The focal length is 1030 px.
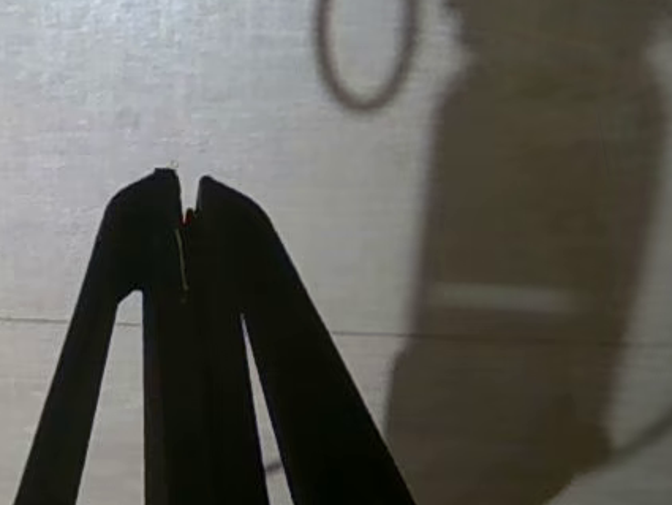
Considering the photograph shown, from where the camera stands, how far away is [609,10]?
0.515 m

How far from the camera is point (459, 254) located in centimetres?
56.2

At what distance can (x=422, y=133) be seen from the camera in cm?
53.4

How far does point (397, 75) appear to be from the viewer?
1.710 feet

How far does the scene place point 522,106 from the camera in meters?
0.531

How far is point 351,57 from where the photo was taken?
0.517 metres

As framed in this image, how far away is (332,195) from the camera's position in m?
0.545

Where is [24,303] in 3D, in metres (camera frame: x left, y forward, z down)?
(0.175, 0.564, 0.028)

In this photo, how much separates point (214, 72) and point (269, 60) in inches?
1.09

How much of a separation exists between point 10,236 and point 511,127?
0.869 ft

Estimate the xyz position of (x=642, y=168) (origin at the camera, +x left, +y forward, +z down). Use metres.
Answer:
(-0.144, 0.547, -0.041)

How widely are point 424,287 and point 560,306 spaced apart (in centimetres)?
7.0

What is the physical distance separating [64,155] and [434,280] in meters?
0.205

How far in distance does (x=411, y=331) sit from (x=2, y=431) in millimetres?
247

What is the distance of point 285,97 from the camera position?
0.524 m

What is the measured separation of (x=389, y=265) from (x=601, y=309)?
0.110 meters

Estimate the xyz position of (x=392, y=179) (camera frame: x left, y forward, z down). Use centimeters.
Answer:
(-2.6, 54.4, -3.7)

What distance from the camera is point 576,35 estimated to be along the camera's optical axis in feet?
1.702
